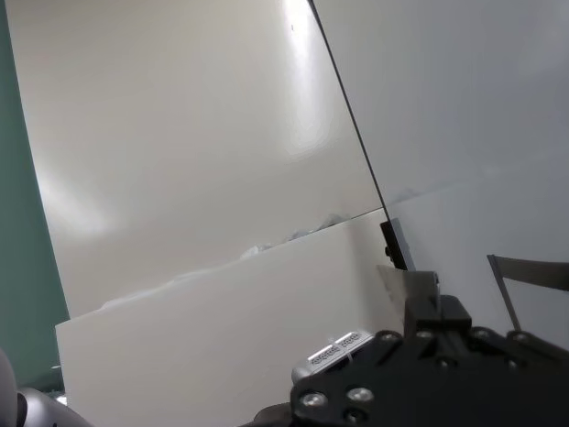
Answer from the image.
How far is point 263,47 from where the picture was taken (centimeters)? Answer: 136.9 cm from the camera.
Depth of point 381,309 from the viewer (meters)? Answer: About 1.018 m from the camera.
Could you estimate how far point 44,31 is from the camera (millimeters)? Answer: I'd say 1512 mm.
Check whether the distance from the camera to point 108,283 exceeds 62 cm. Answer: yes
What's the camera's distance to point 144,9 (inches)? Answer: I'd say 57.6 in.
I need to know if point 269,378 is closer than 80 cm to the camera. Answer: no
